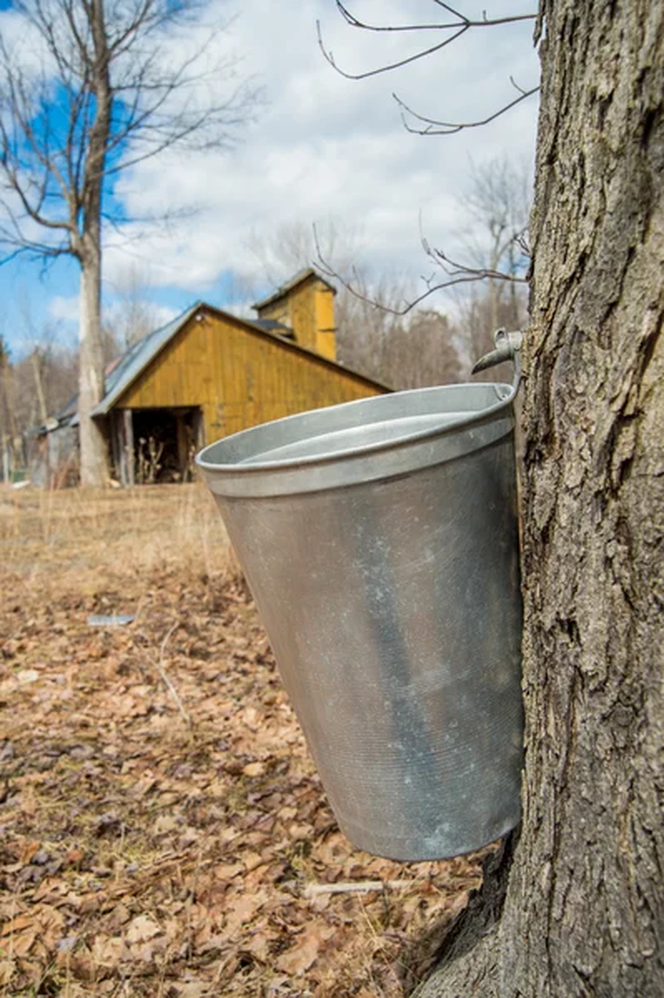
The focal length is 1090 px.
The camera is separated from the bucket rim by 0.808 metres.
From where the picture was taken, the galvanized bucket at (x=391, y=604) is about 0.815 metres away.
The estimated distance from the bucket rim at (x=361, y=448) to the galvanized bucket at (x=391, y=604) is 0.119 metres.
